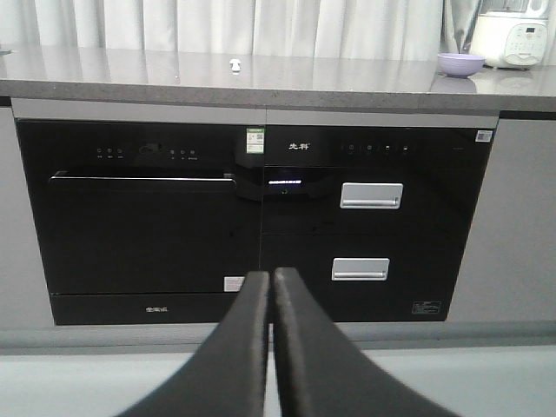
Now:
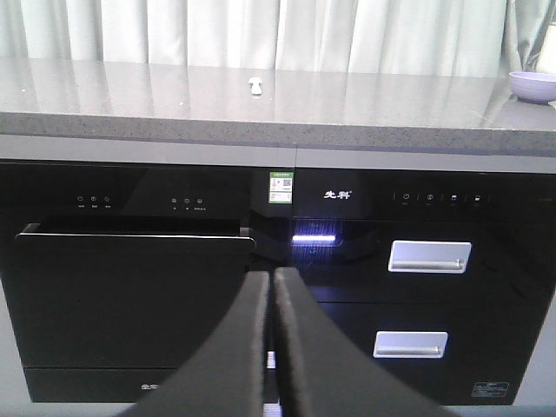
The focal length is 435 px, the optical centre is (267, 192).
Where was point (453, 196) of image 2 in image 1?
[387, 147]
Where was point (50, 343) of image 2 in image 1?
[73, 272]
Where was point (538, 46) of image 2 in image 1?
[471, 34]
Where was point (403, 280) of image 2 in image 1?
[352, 215]
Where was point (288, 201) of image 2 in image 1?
[261, 151]
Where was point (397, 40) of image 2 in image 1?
[354, 30]
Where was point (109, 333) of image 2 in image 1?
[120, 262]
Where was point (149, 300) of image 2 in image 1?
[153, 234]
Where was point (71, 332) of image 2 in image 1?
[90, 262]
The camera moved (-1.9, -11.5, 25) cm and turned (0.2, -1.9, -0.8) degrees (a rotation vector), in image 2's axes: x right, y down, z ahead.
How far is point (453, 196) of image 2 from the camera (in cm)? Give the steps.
Match in image 1: (387, 147)
Lens distortion: small
Without the rotation = (387, 147) rotated by (-0.2, 1.9, 0.8) degrees = (403, 150)
Parallax in x = 403 − 453 = -50 px
Pixels from centre = 403 − 267 = 136 px
Depth = (focal length × move right − pixels from centre × move ahead) ÷ parallax = (435 × (-1.9) − 136 × 25) ÷ (-50) = (-826.5 − 3400) ÷ (-50) = -4226.5 ÷ (-50) = 84.5 cm
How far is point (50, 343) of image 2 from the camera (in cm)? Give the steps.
Match in image 1: (73, 272)
Lens distortion: small
Without the rotation = (73, 272) rotated by (-0.2, 1.9, 0.8) degrees = (89, 270)
Parallax in y = 270 − 343 = -73 px
Pixels from centre = 270 − 192 = 78 px
Depth = (focal length × move down − pixels from centre × move ahead) ÷ parallax = (435 × (-11.5) − 78 × 25) ÷ (-73) = (-5002.5 − 1950) ÷ (-73) = -6952.5 ÷ (-73) = 95.2 cm
